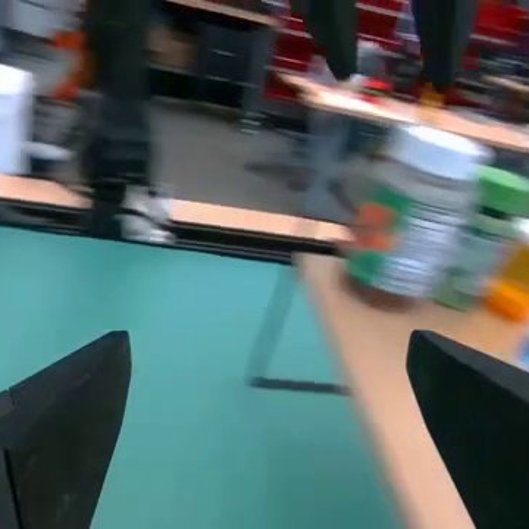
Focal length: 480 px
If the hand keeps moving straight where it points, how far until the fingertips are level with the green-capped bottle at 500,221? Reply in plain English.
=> 204 mm.
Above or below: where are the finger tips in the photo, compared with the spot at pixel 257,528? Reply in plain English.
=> In the photo, the finger tips are above the spot at pixel 257,528.
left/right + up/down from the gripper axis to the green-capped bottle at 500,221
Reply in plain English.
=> Move the gripper 171 mm right and 25 mm down.
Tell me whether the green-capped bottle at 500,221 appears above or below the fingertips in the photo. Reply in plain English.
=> In the photo, the green-capped bottle at 500,221 is above the fingertips.
